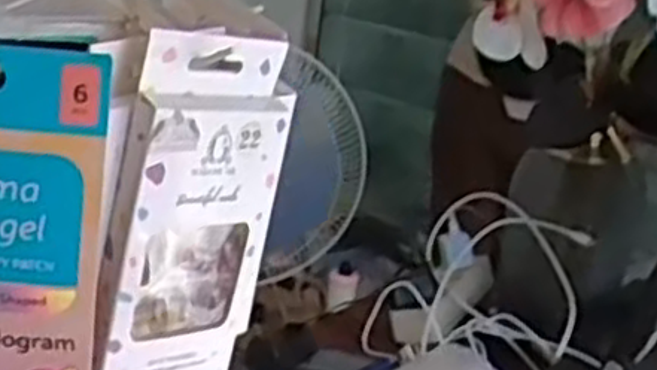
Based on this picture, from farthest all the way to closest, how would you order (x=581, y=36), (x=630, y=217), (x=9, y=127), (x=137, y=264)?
(x=630, y=217), (x=581, y=36), (x=137, y=264), (x=9, y=127)

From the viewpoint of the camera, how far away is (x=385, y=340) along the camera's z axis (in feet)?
3.698

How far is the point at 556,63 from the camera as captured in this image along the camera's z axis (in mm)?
1152

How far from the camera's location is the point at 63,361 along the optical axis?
35.2 centimetres

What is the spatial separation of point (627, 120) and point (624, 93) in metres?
0.035

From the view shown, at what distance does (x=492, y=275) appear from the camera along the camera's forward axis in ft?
4.003

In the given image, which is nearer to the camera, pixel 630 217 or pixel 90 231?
pixel 90 231

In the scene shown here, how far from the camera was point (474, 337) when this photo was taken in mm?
1122

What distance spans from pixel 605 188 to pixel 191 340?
849 millimetres

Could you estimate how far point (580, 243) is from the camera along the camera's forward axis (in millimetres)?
1134

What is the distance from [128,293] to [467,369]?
54.3 centimetres

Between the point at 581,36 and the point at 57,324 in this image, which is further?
the point at 581,36

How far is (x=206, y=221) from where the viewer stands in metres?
0.377

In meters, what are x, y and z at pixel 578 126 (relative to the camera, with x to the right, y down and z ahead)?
(0.260, -0.061, 1.121)

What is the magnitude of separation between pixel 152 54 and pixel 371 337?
822mm

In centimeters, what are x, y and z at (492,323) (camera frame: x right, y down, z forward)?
(17.3, 15.0, 111.6)

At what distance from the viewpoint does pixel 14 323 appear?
0.344m

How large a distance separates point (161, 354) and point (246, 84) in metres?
0.111

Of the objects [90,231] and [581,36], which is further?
[581,36]

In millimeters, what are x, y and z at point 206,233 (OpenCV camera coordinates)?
(-48, 19, 386)

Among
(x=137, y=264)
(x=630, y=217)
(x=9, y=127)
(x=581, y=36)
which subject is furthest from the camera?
(x=630, y=217)

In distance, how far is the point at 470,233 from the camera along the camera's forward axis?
48.63 inches

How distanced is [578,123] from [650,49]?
10.2 cm
